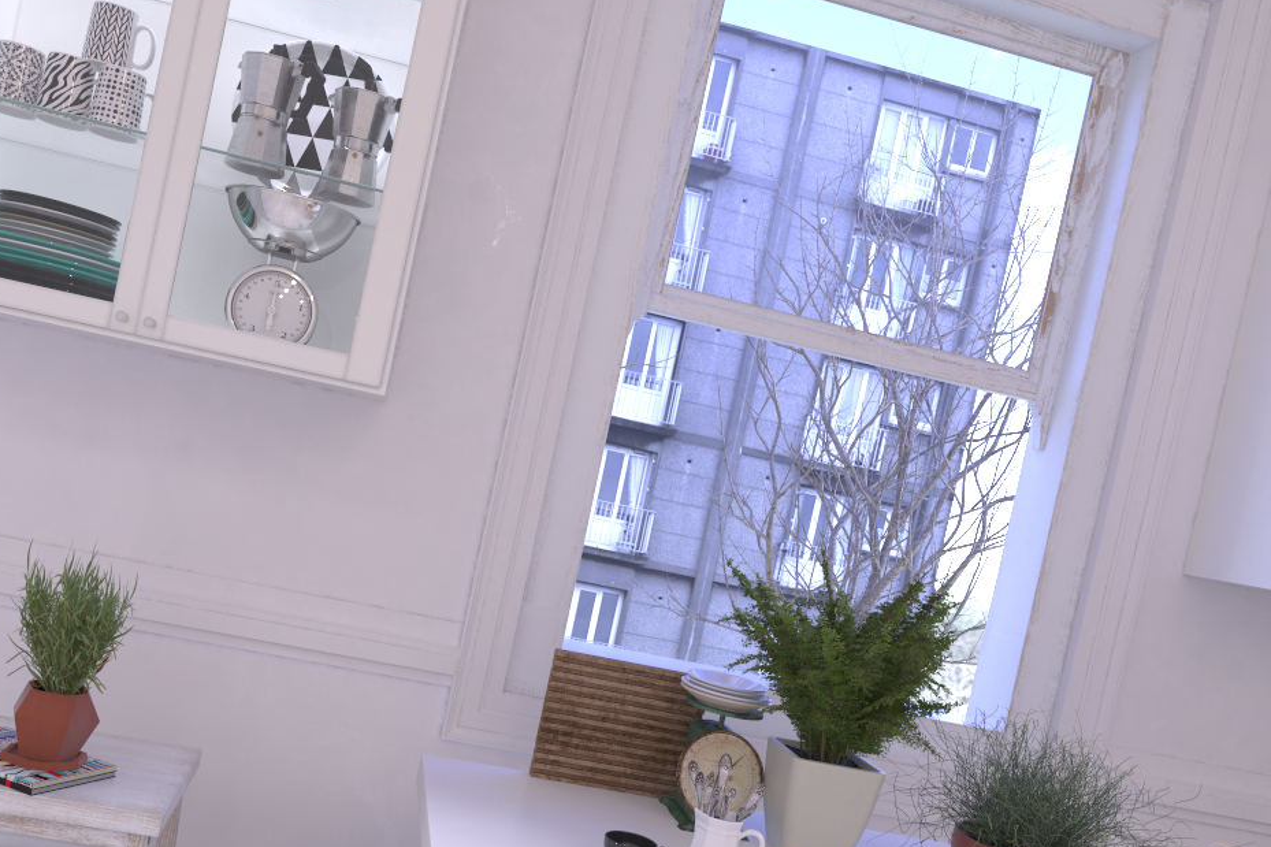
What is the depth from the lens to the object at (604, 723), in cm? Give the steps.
Opposite edges: (541, 713), (686, 742)
Actual size across the line of sight ≈ 27.3 cm
Size in the image = √((686 - 541)² + (742 - 713)²) = 148 px
Focal length ≈ 1210 px
Depth = focal length × actual size / size in the image = 1210 × 27.3 / 148 = 223.2 cm
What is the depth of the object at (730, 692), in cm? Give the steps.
Opposite edges: (680, 679), (769, 700)
Actual size across the line of sight ≈ 16.3 cm
Size in the image = √((769 - 680)² + (700 - 679)²) = 91 px
Depth = focal length × actual size / size in the image = 1210 × 16.3 / 91 = 216.7 cm
